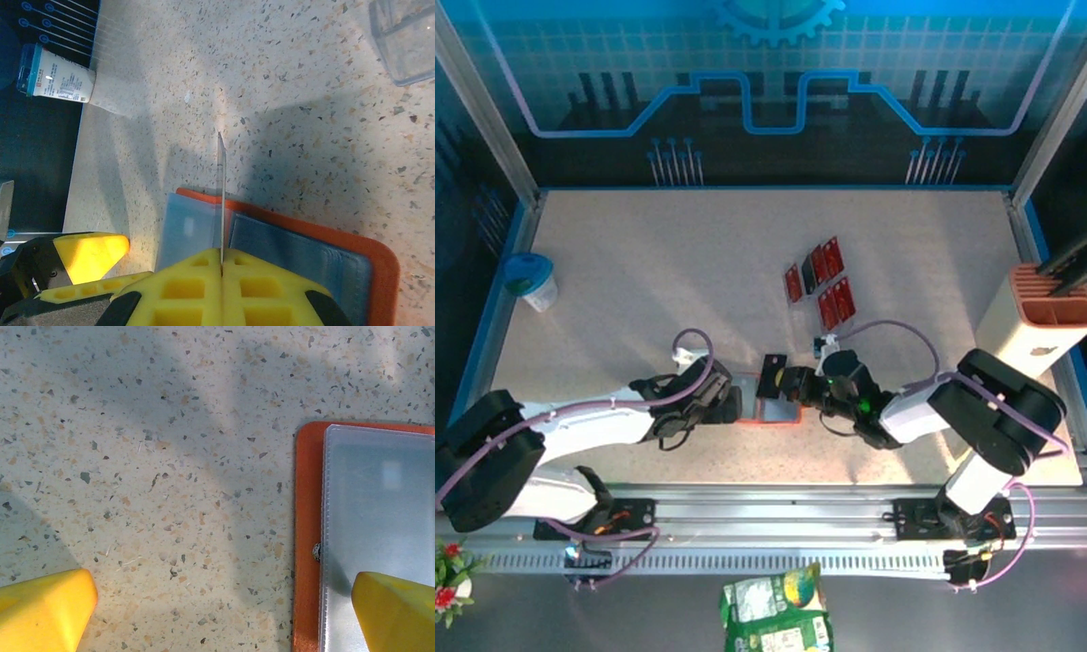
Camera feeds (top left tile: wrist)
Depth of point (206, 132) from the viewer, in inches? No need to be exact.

7 in.

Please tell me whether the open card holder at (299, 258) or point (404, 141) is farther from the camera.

The open card holder at (299, 258).

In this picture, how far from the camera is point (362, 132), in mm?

97 mm.

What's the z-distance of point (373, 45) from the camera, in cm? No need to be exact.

10 cm.

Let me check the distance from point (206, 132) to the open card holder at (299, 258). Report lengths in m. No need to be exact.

0.10 m.

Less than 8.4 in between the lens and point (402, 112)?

Yes.

